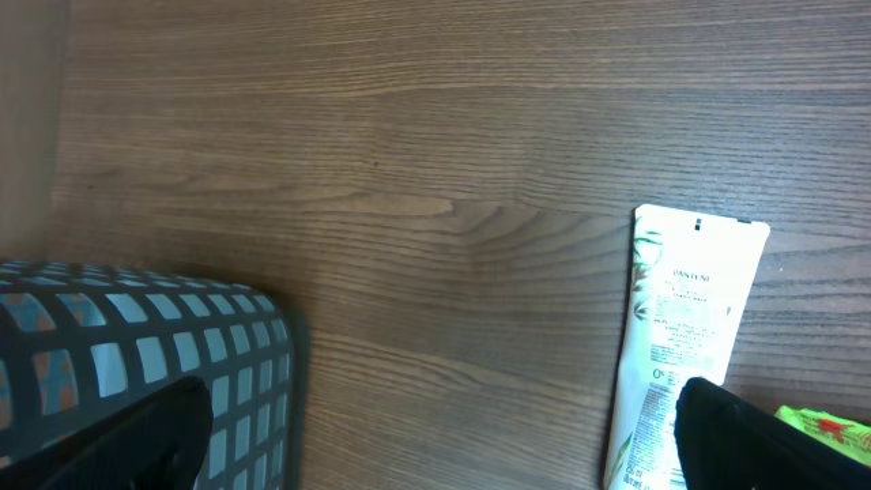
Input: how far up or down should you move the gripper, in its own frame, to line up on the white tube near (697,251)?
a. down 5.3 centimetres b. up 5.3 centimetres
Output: a
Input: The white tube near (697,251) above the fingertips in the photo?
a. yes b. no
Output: a
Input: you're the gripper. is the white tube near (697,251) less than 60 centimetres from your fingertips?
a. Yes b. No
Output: a
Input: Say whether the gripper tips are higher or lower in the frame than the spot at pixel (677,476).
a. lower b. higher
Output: b
